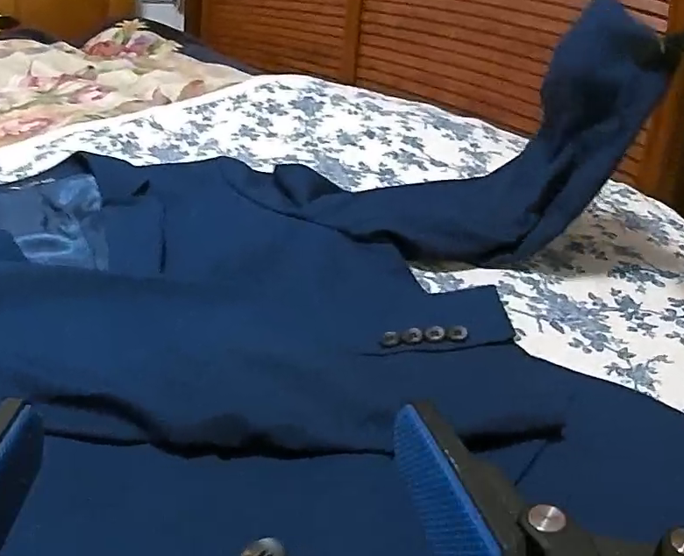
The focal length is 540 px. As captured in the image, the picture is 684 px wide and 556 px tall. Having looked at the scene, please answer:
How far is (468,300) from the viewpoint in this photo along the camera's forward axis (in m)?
0.380

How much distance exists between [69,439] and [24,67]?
1223 millimetres

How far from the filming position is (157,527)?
7.78 inches

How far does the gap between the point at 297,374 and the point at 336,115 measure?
52.7 centimetres

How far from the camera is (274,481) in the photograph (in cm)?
23.4

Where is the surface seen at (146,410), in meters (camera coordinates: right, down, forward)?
(-0.095, 0.067, 0.250)

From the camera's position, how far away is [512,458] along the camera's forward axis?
26.5cm

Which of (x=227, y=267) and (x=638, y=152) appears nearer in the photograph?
(x=227, y=267)

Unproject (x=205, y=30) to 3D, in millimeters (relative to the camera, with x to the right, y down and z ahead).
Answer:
(-399, -783, 1537)

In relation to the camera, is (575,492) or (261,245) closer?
(575,492)

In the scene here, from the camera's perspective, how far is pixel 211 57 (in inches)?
51.78

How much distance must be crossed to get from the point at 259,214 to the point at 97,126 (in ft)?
1.172

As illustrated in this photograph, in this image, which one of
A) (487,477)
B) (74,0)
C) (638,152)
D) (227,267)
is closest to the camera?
(487,477)

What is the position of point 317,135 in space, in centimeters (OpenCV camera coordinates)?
(-2.9, -18.5, 69.1)

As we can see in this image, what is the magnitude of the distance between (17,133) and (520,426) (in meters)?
0.780

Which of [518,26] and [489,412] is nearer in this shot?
[489,412]

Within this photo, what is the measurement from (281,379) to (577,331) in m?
0.255

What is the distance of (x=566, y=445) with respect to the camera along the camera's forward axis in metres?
0.275

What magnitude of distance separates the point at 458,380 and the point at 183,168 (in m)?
0.369

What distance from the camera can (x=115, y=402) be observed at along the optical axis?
251 millimetres

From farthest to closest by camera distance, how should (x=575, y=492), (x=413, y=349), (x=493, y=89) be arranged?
(x=493, y=89) > (x=413, y=349) > (x=575, y=492)

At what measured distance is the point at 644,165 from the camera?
765mm

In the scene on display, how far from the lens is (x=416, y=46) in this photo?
40.29 inches
